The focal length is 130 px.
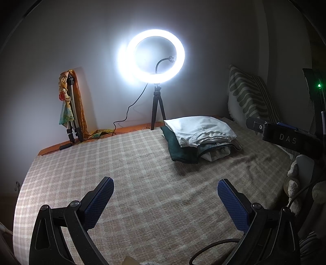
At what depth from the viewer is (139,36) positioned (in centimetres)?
40.3

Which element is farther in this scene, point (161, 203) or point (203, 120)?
point (203, 120)

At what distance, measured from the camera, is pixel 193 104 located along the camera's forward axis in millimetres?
761

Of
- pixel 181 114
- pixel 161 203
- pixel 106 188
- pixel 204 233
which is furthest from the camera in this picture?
pixel 181 114

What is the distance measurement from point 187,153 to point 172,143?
6.2cm

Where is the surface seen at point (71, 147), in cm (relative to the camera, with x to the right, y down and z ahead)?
(-42.9, 3.1, 46.5)

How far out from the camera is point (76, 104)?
1.442 ft

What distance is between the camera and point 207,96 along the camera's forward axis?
0.777 metres

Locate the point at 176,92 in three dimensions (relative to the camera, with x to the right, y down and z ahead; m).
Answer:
(0.066, -0.273, 0.673)

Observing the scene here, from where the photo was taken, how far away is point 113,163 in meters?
0.391

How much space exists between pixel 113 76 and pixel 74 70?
19.7 centimetres

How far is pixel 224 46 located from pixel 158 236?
3.484ft

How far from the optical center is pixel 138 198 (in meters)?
0.287

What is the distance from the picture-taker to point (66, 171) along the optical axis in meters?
0.340

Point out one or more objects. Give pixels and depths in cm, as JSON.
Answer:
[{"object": "scarf", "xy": [68, 108], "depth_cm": 40.8}, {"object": "white garment", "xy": [195, 128], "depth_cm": 46.9}, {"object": "checked bedspread", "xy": [122, 163], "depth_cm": 39.6}, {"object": "small tripod", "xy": [156, 98], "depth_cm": 57.3}]

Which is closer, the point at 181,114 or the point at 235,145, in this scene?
the point at 235,145

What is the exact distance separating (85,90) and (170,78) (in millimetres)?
402

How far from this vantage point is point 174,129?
438mm
